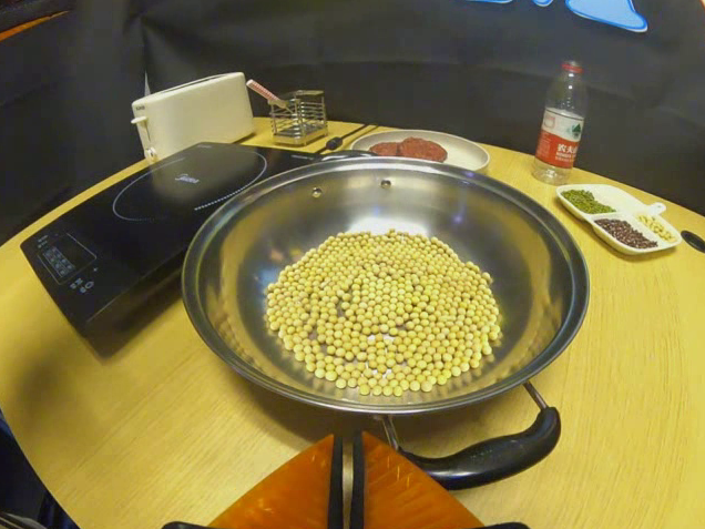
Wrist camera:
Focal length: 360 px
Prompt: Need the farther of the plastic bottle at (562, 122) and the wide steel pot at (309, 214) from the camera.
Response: the plastic bottle

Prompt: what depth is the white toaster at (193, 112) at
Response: about 51.2 cm

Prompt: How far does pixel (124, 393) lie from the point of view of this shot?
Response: about 21.0 cm

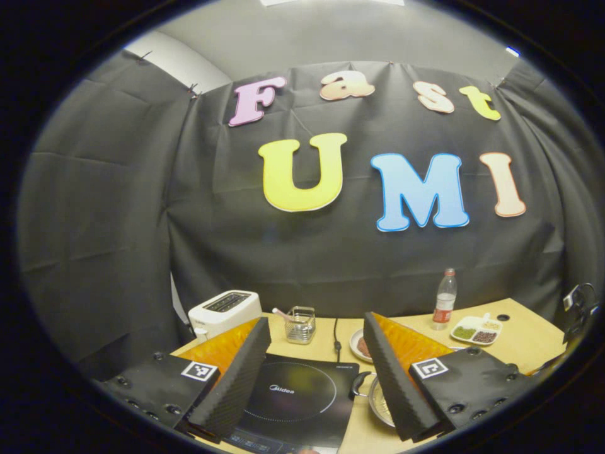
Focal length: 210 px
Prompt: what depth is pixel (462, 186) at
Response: about 56.1 cm

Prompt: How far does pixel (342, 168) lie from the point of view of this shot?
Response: about 69.0 cm

